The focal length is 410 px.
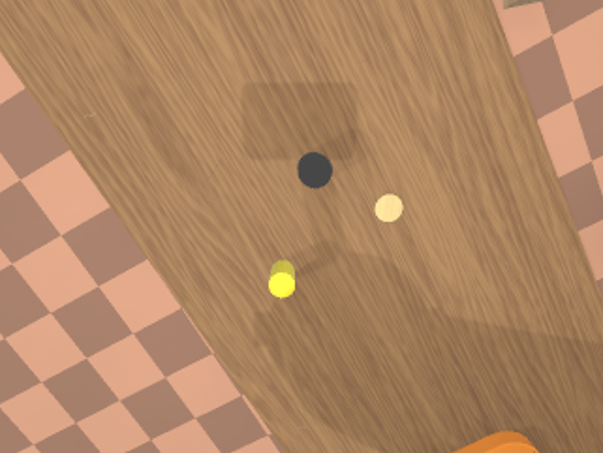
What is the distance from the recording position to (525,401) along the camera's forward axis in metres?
0.301

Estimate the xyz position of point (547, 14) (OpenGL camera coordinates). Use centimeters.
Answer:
(14.3, 12.2, -25.2)

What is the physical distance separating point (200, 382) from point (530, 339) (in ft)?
0.806

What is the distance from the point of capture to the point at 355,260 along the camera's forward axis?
277 millimetres

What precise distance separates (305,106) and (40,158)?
0.169 m

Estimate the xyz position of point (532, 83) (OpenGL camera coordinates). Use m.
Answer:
(0.140, 0.085, -0.259)

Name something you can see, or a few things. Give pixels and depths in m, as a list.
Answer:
- coin [387,207]: 0.268 m
- cap [314,170]: 0.241 m

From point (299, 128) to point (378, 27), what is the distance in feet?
0.237

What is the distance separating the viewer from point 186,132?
0.258 m

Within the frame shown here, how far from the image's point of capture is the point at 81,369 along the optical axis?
0.289 m

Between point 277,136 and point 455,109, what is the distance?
0.111 meters

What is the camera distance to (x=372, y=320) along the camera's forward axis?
0.937 ft

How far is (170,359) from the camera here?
0.949 ft

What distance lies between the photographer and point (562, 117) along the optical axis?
0.263 meters

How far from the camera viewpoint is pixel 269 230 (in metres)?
0.271
